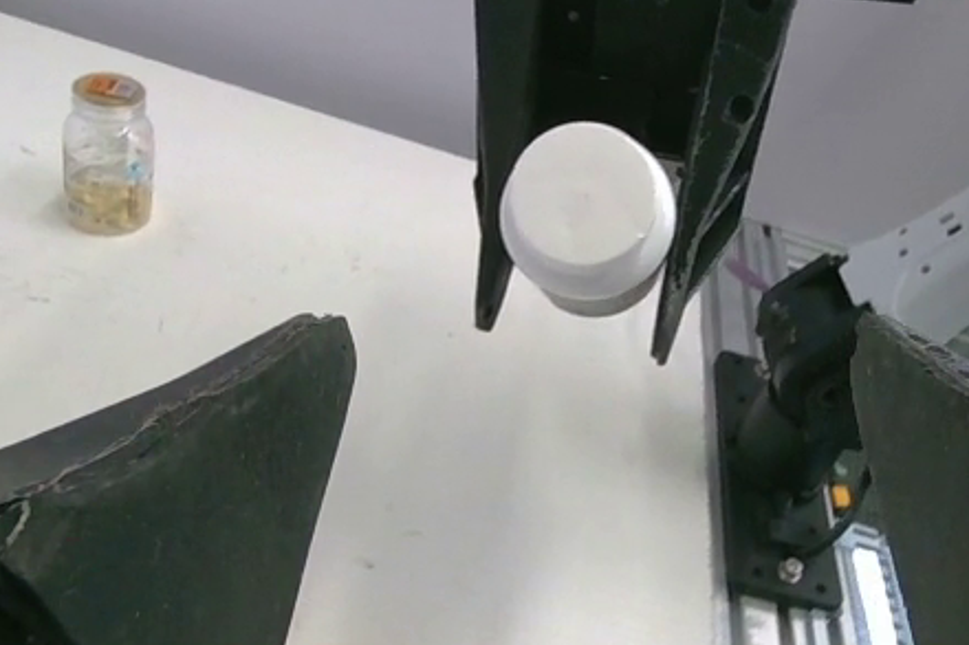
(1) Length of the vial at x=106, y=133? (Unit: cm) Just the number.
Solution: 10.3
